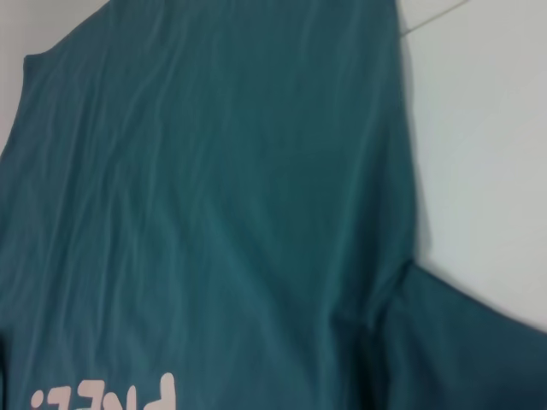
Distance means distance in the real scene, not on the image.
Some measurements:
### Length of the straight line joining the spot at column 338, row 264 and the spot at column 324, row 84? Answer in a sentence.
The distance is about 13.3 centimetres.

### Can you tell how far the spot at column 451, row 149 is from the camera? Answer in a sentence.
That's 27.4 centimetres.

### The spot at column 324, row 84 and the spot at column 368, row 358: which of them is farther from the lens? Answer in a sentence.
The spot at column 324, row 84 is further away.

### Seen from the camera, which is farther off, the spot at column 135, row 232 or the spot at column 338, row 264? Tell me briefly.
Farther: the spot at column 135, row 232

